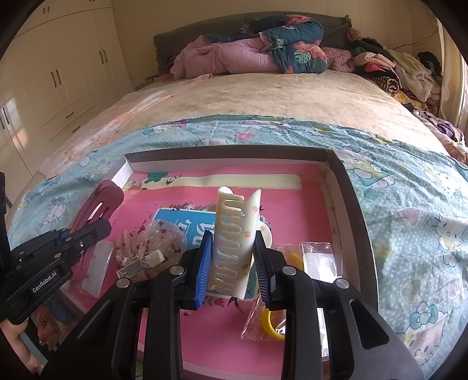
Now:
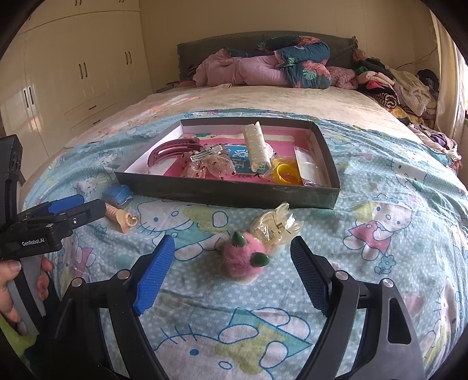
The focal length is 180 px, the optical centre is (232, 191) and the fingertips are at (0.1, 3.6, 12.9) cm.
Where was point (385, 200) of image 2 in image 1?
[425, 318]
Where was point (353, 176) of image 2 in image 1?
[394, 280]
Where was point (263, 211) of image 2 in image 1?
out of view
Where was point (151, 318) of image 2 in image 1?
out of view
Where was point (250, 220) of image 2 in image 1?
out of view
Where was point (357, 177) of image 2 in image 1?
[399, 279]
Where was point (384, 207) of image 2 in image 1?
[419, 337]
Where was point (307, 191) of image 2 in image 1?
out of view
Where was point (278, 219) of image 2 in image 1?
out of view
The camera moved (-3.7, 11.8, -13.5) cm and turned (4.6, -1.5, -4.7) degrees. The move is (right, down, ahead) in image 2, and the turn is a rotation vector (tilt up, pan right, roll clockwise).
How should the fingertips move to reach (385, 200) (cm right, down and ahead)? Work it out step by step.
Same point in image 1: (425, 318)
Lens distortion: too large to triangulate
Depth by eye ≈ 17.2 cm
Right of the camera ≈ 20.2 cm
Down from the camera ≈ 1.1 cm
From the fingertips = (right, down, depth) - fingertips = (20.2, 1.1, 17.2) - (0.1, 3.6, 12.9) = (20.1, -2.5, 4.3) cm
Would the fingertips close on that exact spot? no
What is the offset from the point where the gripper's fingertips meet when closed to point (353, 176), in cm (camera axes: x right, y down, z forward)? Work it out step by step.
Same point in image 1: (394, 280)
Lens distortion: too large to triangulate
Depth by eye ≈ 21.7 cm
Right of the camera ≈ 17.5 cm
Down from the camera ≈ -2.2 cm
From the fingertips = (right, down, depth) - fingertips = (17.5, -2.2, 21.7) - (0.1, 3.6, 12.9) = (17.4, -5.8, 8.8) cm
Would the fingertips close on that exact spot? no
